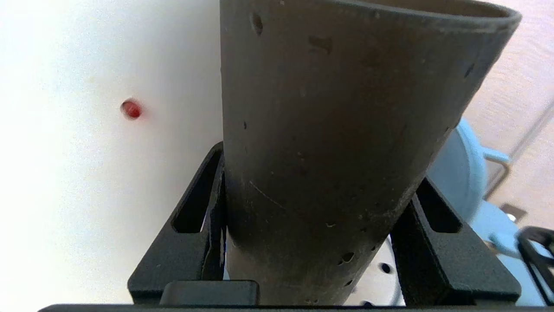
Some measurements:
Of the point at 7,207 and the cup located at 337,142, the one in front from the camera's view is the cup located at 337,142.
Of the point at 135,45 and the point at 48,252, the one in front from the camera's view is the point at 135,45.
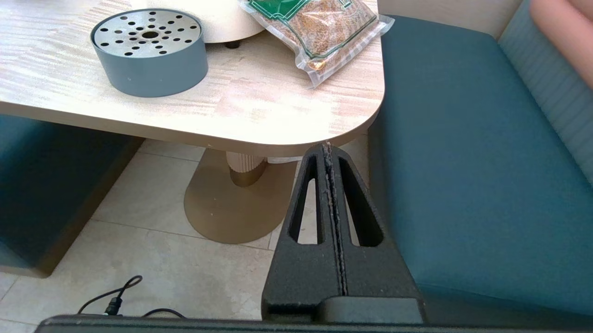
Of the point at 72,254 and the point at 176,93, the one in front from the camera's view is the point at 176,93.
Of the point at 290,75 and the point at 424,50, the one in front from the camera's view is the point at 290,75.
